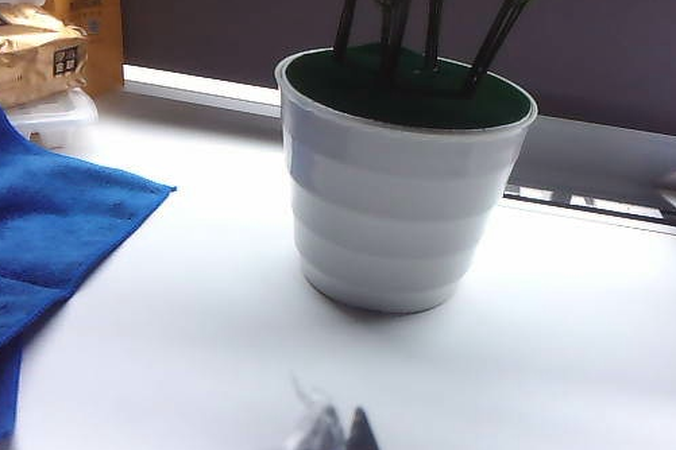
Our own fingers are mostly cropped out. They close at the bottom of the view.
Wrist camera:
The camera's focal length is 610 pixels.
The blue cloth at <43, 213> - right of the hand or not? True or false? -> false
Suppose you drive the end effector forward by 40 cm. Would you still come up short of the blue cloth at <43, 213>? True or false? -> false
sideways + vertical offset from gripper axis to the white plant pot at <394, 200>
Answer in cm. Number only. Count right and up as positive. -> [0.3, -8.7]
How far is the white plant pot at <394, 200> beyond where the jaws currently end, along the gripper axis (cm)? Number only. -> 22.1
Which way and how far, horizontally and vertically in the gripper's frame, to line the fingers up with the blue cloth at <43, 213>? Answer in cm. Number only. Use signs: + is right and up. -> [-23.7, -13.9]
